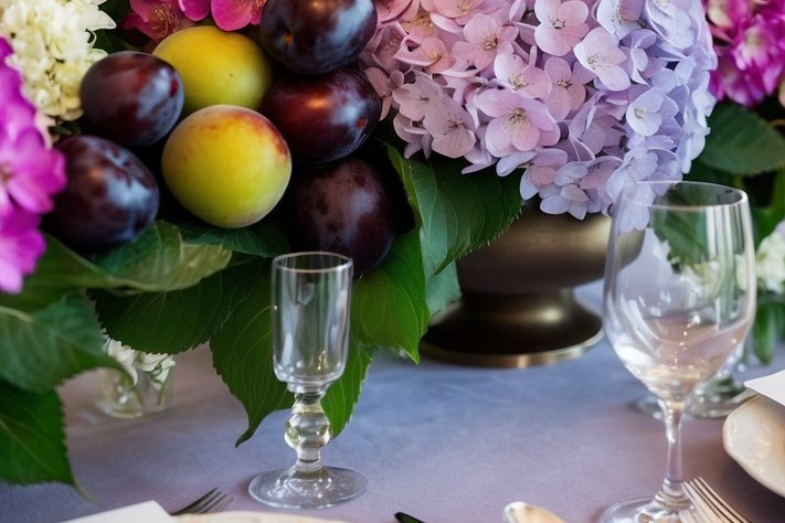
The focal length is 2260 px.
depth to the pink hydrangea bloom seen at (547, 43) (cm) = 122.7
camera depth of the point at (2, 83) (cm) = 106.0
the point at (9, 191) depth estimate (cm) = 104.4
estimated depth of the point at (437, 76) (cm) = 123.3
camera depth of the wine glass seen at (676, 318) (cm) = 110.9
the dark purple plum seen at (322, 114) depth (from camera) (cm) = 118.2
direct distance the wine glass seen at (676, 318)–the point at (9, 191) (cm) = 32.9
